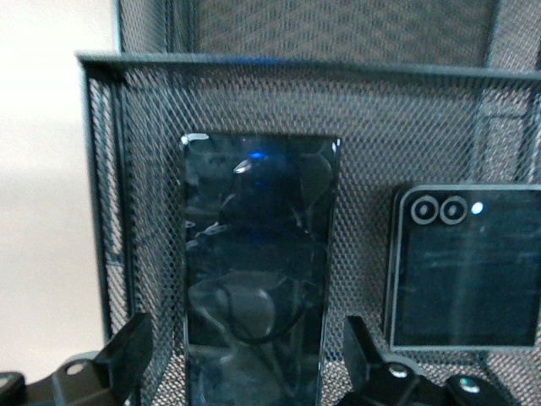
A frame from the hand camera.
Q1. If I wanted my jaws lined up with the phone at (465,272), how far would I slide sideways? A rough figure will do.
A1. 10 centimeters to the right

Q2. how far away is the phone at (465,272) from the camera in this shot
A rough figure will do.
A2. 15 centimeters

